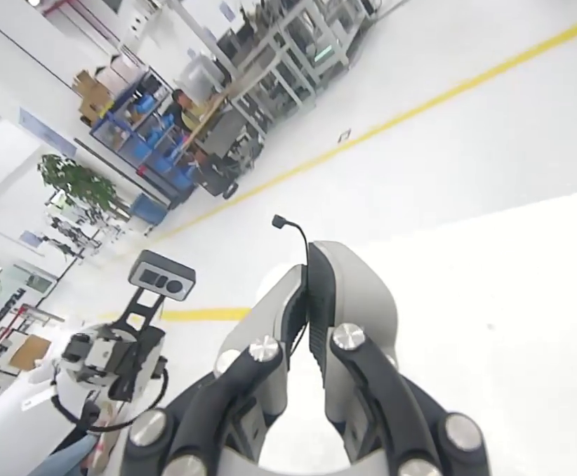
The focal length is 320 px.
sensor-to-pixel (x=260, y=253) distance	2.45 metres
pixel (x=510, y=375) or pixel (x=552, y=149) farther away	pixel (x=552, y=149)
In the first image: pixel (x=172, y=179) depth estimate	5.22 metres
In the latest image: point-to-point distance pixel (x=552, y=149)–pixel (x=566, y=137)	0.06 metres
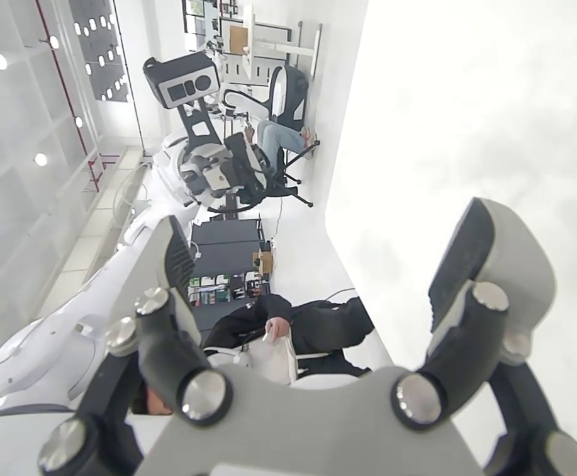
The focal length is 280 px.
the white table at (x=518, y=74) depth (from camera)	0.23 metres
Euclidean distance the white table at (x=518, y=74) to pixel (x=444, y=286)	0.28 metres
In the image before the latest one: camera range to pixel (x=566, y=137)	1.21 metres
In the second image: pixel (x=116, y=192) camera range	6.11 metres
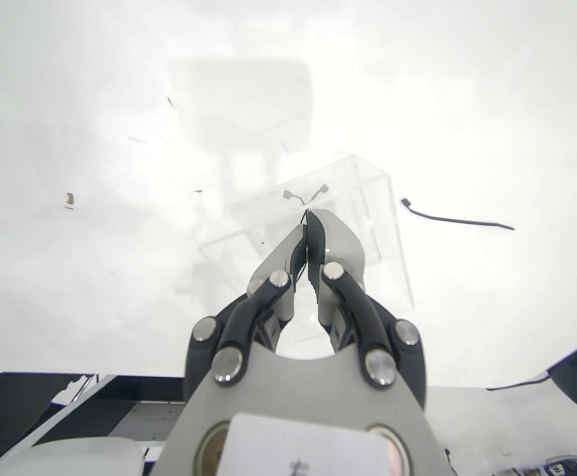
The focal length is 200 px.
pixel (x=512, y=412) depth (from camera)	2.03 metres
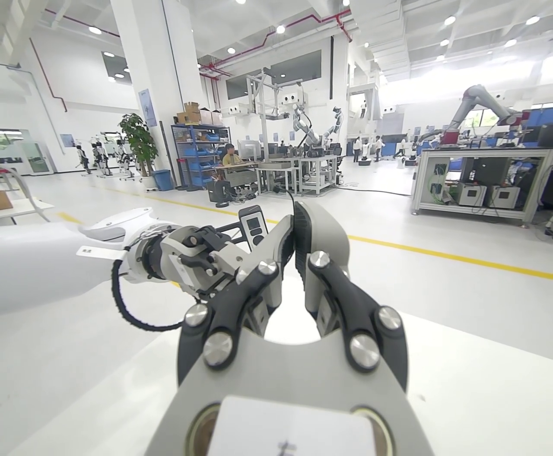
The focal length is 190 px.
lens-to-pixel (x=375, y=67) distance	6.47 metres
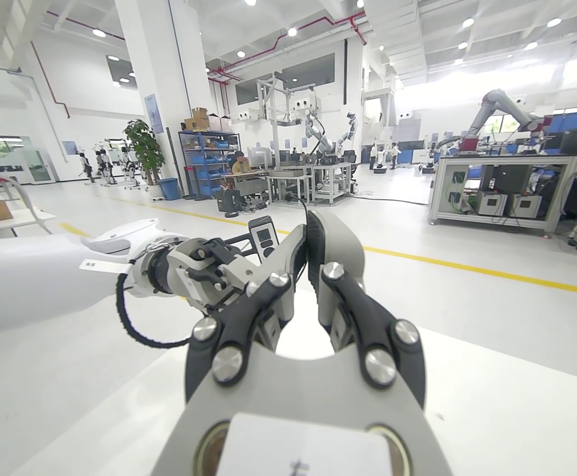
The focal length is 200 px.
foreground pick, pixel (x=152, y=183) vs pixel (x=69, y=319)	pixel (x=69, y=319)
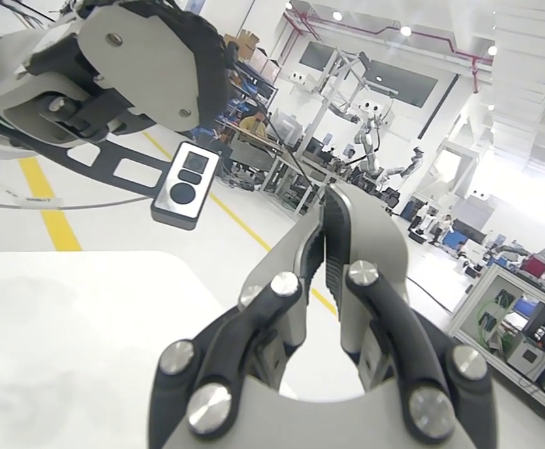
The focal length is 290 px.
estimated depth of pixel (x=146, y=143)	3.79 metres
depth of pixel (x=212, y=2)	4.30 metres
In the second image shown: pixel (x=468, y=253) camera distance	0.08 metres
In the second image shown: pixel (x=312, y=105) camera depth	2.68 metres
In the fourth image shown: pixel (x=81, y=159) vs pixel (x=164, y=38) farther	pixel (x=81, y=159)
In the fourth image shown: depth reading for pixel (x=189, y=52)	4.23 metres
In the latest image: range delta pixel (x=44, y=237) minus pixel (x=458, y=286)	-3.12 metres
